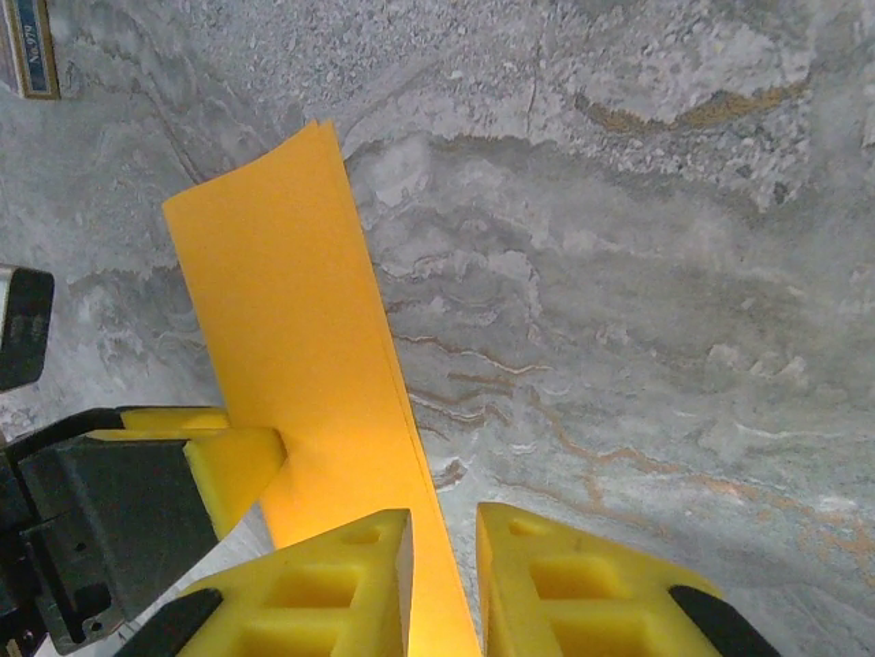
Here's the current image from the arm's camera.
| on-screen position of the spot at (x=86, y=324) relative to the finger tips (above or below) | above |
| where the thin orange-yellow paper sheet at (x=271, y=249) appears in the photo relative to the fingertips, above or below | above |
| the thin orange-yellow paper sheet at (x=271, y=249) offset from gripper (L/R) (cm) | 6.3 left |
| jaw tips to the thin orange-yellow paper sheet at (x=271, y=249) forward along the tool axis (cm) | 12.2 |
